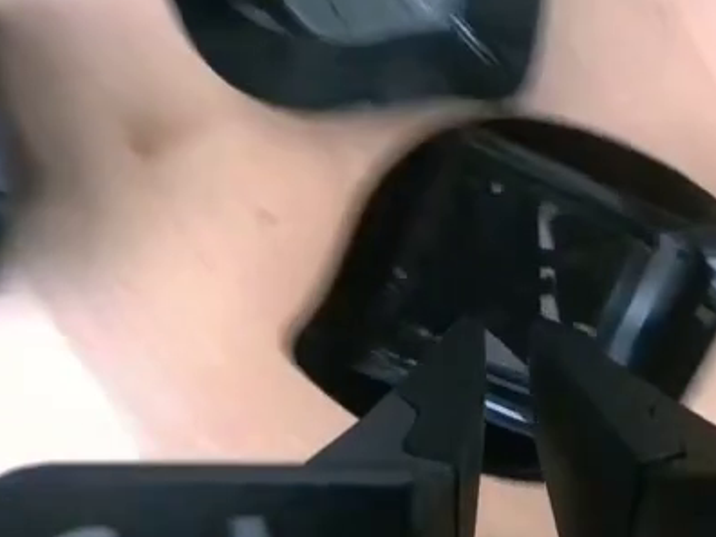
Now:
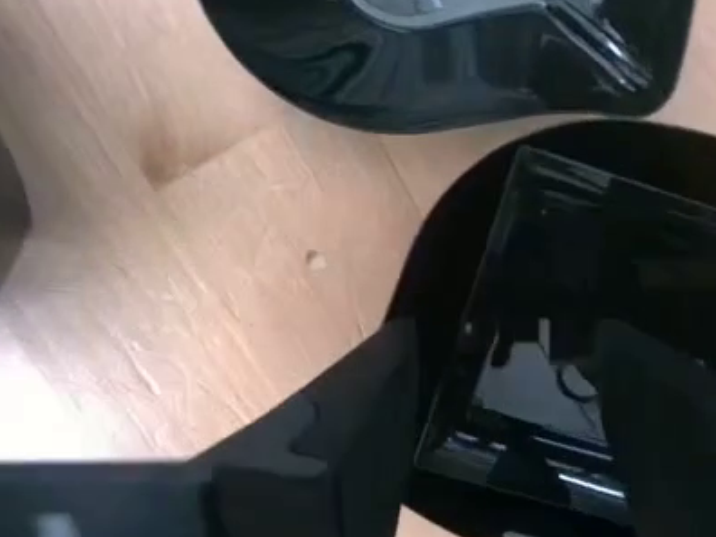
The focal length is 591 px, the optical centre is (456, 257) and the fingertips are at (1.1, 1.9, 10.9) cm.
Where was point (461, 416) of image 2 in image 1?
[391, 335]
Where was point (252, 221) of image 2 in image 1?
[222, 192]
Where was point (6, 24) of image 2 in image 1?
[33, 36]
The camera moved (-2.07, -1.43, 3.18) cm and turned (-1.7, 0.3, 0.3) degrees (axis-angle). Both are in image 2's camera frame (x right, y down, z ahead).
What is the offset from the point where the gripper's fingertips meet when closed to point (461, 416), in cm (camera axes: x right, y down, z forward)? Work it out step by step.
In image 1: (391, 335)
Lens distortion: small
Without the rotation = (391, 335) rotated by (1.7, -0.3, -0.3) degrees = (388, 318)
Shift in y = 318 - 416 = -98 px
Pixels from centre = 318 - 257 = 61 px
Depth = (focal length * move down - pixels from centre * move ahead) / shift = (591 * (-1.43) - 61 * 3.18) / (-98) = (-845.13 - 193.98) / (-98) = -1039.11 / (-98) = 10.6 cm
Right of the camera = (x - centre x) * depth / focal length = (461 - 456) * 10.6 / 591 = 0.1 cm
Down from the camera = (y - centre y) * depth / focal length = (416 - 257) * 10.6 / 591 = 2.9 cm
From the fingertips = (right, down, depth) - fingertips = (0.1, 2.9, 10.6) - (1.1, 1.9, 10.9) = (-1.0, 1.0, -0.3) cm
Between the fingers? yes
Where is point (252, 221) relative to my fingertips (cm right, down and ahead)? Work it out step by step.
In image 1: (222, 192)
Lens distortion: small
Without the rotation = (222, 192) rotated by (1.7, -0.3, -0.3) degrees = (217, 175)
Shift in y = 175 - 221 = -46 px
Pixels from centre = 175 - 257 = -82 px
Depth = (focal length * move down - pixels from centre * move ahead) / shift = (591 * (-1.43) - (-82) * 3.18) / (-46) = (-845.13 - (-260.76)) / (-46) = -584.37 / (-46) = 12.7 cm
Right of the camera = (x - centre x) * depth / focal length = (252 - 456) * 12.7 / 591 = -4.4 cm
Down from the camera = (y - centre y) * depth / focal length = (221 - 257) * 12.7 / 591 = -0.8 cm
From the fingertips = (right, down, depth) - fingertips = (-4.4, -0.8, 12.7) - (1.1, 1.9, 10.9) = (-5.5, -2.7, 1.8) cm
Between the fingers? no
